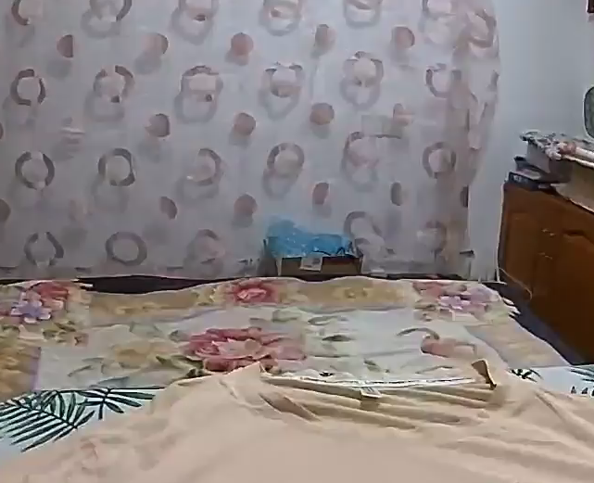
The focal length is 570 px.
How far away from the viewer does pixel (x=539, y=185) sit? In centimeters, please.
The z-distance from the camera to pixel (x=539, y=185) is 216 centimeters.
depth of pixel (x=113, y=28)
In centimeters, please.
Pixel (x=113, y=28) lies at roughly 193 centimeters from the camera.
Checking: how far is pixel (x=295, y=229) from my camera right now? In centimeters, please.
The depth of pixel (x=295, y=229) is 220 centimeters.
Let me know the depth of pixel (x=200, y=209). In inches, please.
Measured from the camera, pixel (x=200, y=209) is 84 inches away.
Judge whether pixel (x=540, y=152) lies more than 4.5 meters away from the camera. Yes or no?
no
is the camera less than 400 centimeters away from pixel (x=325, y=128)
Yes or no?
yes
